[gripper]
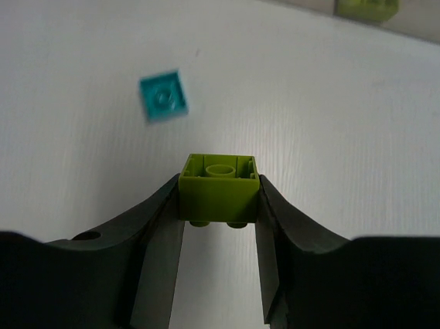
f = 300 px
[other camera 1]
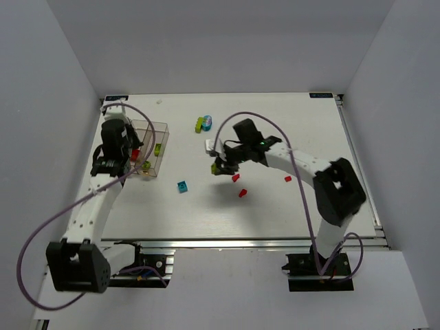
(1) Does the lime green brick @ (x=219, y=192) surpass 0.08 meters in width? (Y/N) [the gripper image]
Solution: N.
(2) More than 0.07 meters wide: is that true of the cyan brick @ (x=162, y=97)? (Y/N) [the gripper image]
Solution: N.
